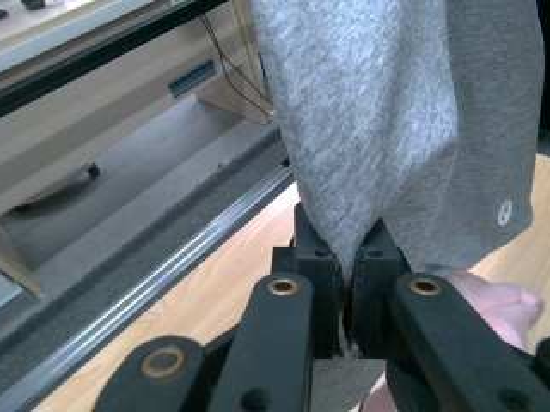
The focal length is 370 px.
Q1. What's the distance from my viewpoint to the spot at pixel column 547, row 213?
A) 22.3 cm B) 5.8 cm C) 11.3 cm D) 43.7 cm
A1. D

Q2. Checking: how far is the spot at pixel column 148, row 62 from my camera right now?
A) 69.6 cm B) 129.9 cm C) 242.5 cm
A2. B

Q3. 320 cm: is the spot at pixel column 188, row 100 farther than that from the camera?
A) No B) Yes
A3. A

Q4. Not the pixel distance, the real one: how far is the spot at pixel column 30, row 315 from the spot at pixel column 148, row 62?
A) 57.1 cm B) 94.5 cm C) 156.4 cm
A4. B

